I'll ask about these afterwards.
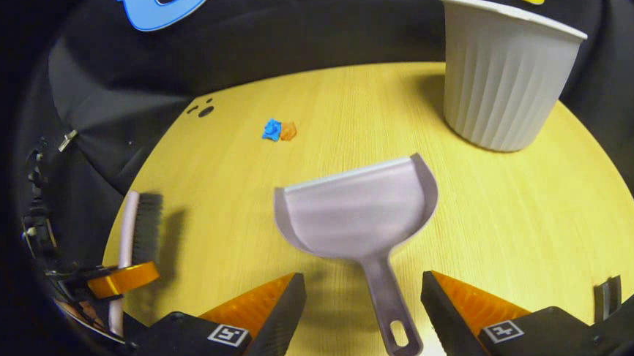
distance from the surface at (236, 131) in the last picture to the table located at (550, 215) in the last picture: 0.594 metres
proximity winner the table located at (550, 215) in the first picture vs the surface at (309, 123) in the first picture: the table located at (550, 215) in the first picture
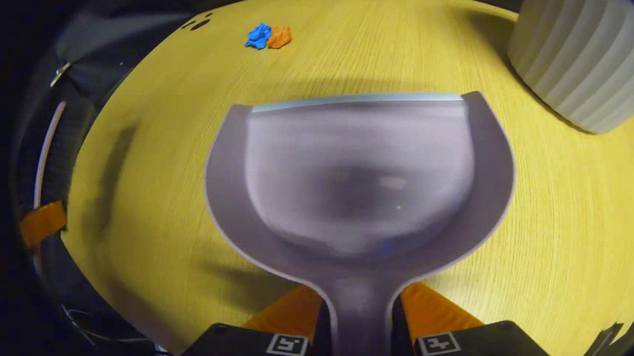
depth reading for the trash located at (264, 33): 0.248 metres
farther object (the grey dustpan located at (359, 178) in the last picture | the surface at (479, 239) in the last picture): the grey dustpan located at (359, 178) in the last picture
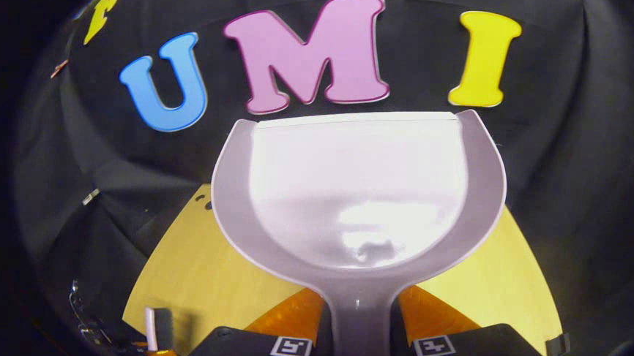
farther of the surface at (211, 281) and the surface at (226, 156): the surface at (211, 281)
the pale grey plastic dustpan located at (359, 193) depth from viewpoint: 0.165 metres
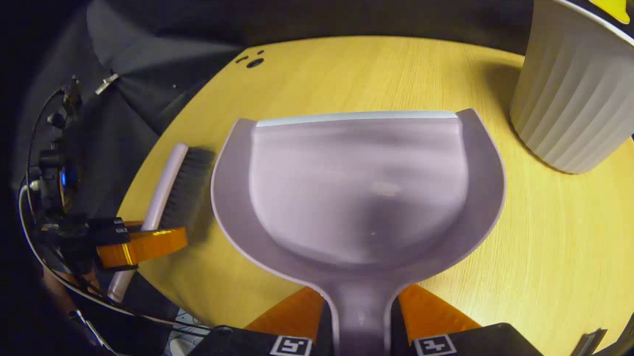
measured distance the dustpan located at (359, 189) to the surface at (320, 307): 0.099 metres
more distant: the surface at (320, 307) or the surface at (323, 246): the surface at (323, 246)
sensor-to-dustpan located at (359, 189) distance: 0.171 metres
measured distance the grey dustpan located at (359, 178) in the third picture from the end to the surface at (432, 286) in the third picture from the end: 0.098 metres
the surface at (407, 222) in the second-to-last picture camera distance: 0.148 metres
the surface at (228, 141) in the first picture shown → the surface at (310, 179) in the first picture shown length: 0.239 metres
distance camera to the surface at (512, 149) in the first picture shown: 0.258 metres
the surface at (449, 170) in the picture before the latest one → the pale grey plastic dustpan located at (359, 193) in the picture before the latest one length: 0.069 metres
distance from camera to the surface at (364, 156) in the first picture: 0.349 metres
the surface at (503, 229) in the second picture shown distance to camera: 0.119 metres
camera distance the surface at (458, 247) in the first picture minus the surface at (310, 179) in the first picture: -0.129 metres
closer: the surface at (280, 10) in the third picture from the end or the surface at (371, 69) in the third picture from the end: the surface at (371, 69) in the third picture from the end
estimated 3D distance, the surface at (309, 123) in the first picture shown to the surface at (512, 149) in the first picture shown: 0.361 metres
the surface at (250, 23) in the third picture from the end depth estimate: 0.305 metres
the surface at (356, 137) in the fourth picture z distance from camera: 0.176 metres
